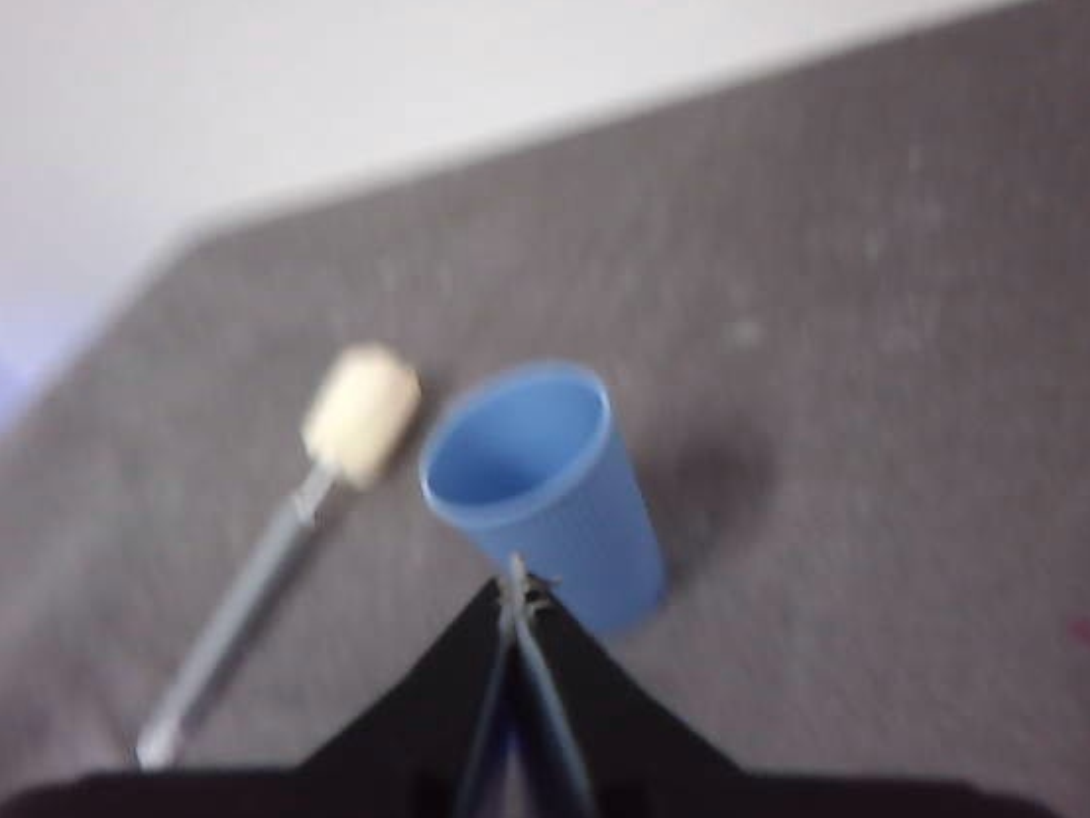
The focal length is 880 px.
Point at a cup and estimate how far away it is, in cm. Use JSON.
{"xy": [528, 472], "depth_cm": 40.7}
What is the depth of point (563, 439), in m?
0.395
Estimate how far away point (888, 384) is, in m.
0.428
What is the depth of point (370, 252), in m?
0.803
